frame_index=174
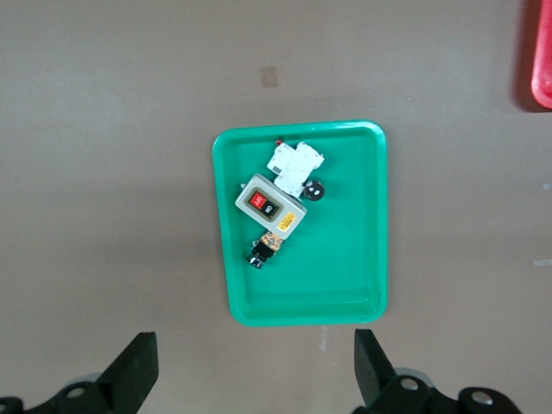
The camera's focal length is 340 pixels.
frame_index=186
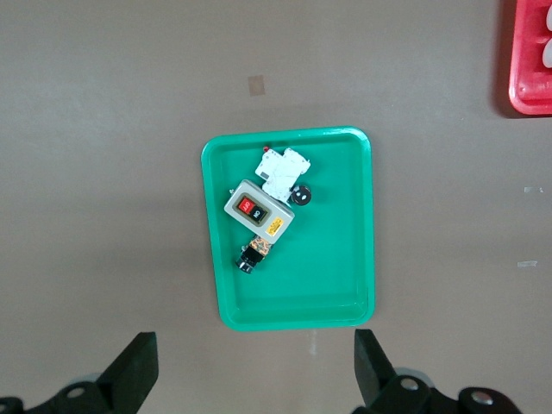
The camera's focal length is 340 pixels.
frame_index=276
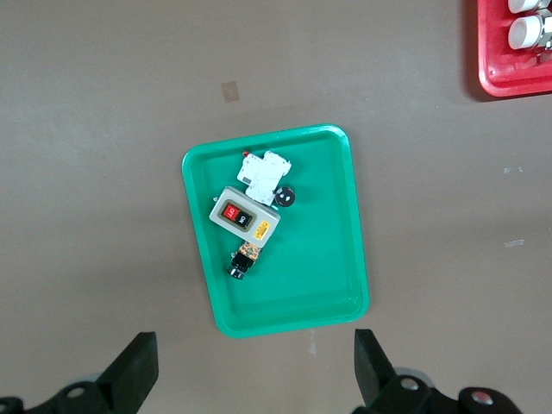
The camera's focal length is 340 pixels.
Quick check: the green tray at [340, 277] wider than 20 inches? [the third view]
no

